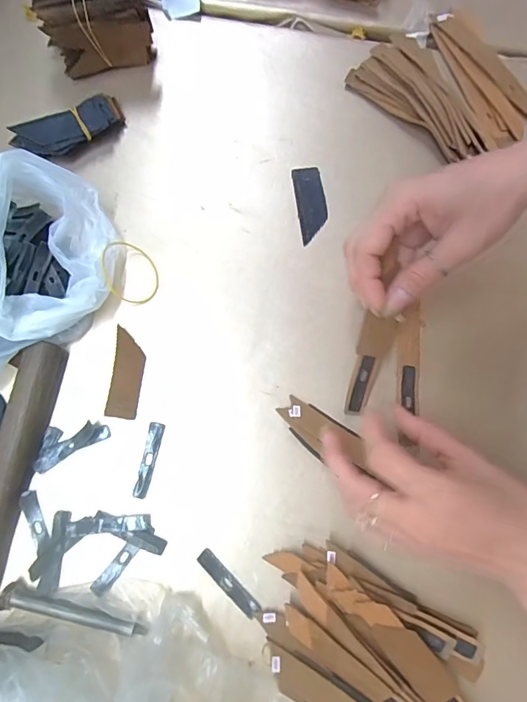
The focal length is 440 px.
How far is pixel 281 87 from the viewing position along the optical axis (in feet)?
1.258

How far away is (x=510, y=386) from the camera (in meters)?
0.330

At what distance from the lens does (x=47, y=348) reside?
314mm

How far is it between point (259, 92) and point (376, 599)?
40.0 centimetres

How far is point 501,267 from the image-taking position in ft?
1.141

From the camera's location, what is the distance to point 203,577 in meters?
0.299

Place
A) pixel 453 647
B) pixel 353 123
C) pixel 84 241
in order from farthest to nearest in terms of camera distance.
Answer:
pixel 353 123 → pixel 84 241 → pixel 453 647

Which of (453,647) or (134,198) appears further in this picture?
(134,198)

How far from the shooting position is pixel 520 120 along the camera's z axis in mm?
376

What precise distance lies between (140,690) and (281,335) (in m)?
0.236

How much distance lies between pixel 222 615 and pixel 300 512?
0.085m

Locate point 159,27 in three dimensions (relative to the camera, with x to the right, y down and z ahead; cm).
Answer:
(-9.1, -28.3, 38.9)

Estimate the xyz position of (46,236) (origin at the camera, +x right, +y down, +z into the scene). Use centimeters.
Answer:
(-16.2, -8.6, 33.2)

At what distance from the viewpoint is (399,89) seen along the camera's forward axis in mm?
372

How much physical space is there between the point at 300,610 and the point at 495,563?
0.412ft

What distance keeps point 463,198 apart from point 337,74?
8.14 inches

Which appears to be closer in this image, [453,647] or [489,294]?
[453,647]

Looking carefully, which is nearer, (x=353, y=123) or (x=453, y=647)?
(x=453, y=647)

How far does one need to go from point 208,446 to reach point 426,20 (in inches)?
16.13

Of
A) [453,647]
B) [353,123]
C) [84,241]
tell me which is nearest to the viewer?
[453,647]

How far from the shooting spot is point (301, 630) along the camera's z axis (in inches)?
11.30

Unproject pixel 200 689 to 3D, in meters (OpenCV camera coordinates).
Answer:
(-0.039, 0.207, 0.270)

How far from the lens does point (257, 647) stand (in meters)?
0.291
